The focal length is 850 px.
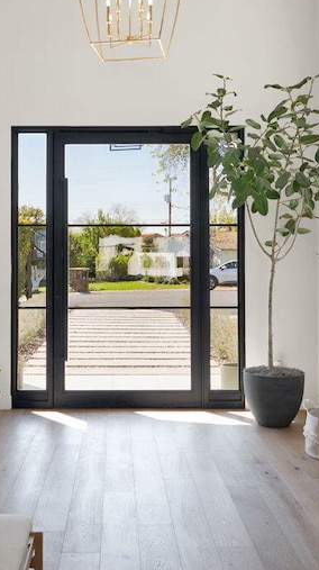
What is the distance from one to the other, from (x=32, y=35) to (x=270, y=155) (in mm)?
2340

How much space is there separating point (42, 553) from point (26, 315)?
12.9 ft

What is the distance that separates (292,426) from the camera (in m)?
6.59

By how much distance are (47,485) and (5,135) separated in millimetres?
3255

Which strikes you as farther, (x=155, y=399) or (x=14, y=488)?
(x=155, y=399)

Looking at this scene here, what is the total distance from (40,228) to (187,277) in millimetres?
1293

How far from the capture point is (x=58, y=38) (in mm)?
7011

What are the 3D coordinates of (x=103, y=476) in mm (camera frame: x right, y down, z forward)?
(-332, 1124, 5089)

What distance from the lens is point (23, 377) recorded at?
7.17m

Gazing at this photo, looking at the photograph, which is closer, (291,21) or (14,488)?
(14,488)

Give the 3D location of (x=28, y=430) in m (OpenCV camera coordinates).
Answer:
(-0.98, 1.08, 6.39)

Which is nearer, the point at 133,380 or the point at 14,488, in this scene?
the point at 14,488

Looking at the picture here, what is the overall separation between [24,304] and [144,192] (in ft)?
4.52

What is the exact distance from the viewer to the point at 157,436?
617cm

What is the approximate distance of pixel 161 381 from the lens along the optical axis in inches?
284

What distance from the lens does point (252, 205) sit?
6.13 meters

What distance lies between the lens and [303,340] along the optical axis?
7168 millimetres

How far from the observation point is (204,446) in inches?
231

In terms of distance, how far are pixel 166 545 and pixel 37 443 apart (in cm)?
220

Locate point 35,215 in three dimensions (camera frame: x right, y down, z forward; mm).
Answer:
(-1046, -588, 7085)

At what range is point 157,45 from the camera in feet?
23.4
